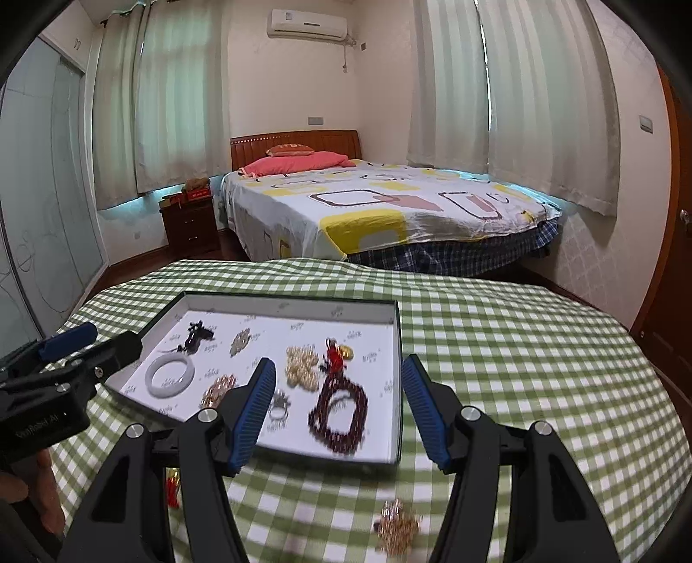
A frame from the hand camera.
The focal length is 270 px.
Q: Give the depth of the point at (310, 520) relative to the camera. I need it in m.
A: about 0.143 m
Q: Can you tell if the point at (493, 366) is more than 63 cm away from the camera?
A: no
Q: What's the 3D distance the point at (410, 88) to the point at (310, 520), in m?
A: about 2.558 m
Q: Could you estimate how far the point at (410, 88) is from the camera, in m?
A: about 1.681 m
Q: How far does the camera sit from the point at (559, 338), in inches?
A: about 11.3 in
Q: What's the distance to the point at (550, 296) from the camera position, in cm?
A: about 40.1 cm
